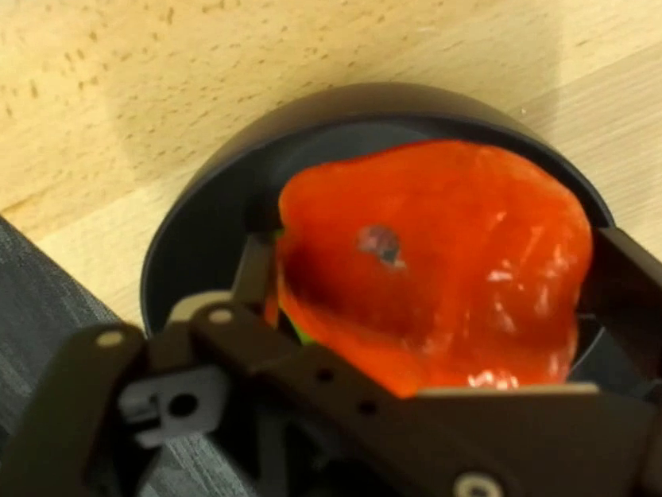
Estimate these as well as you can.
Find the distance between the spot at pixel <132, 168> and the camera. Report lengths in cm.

24.2

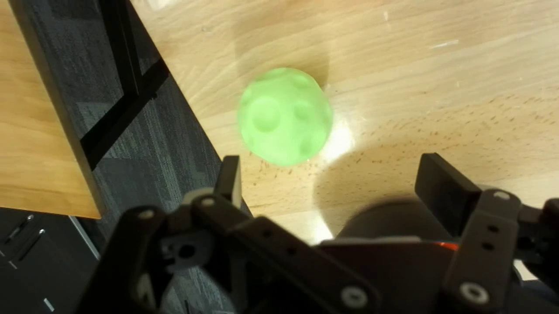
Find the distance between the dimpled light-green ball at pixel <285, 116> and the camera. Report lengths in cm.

19.2

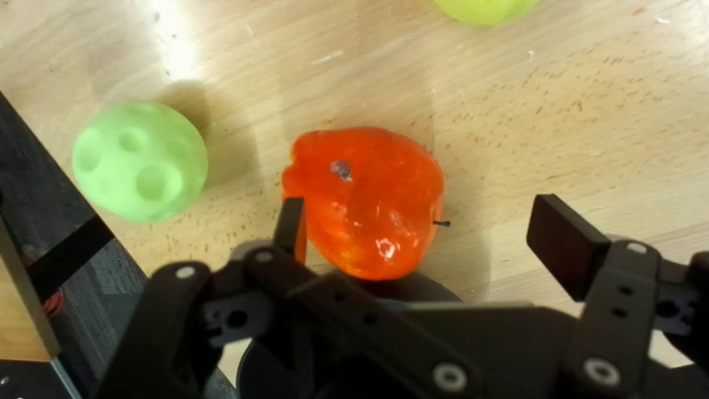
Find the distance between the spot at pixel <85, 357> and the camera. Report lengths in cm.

148.0

